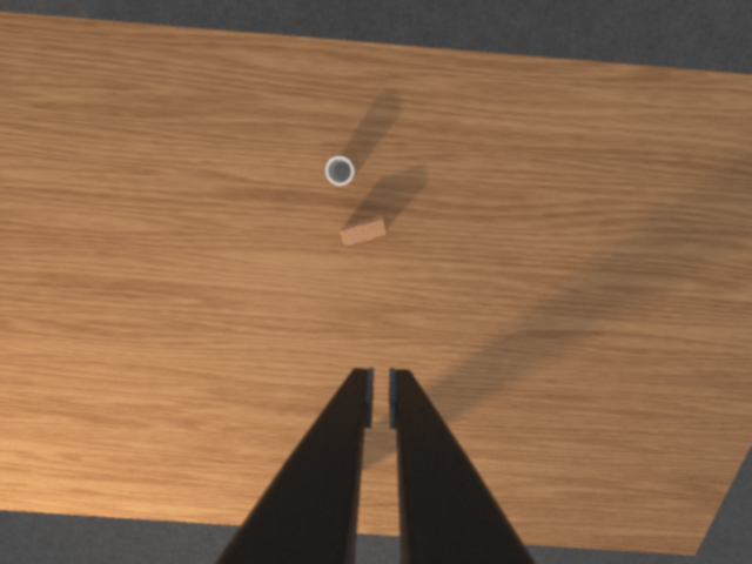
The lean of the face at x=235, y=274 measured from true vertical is 90°.
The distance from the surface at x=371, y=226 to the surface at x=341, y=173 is 3.3 inches.
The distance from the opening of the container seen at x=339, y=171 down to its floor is 1.6 inches.
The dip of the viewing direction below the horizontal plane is 73°.
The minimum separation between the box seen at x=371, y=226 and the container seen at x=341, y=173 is 2.0 inches.
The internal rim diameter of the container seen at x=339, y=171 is 1.1 inches.
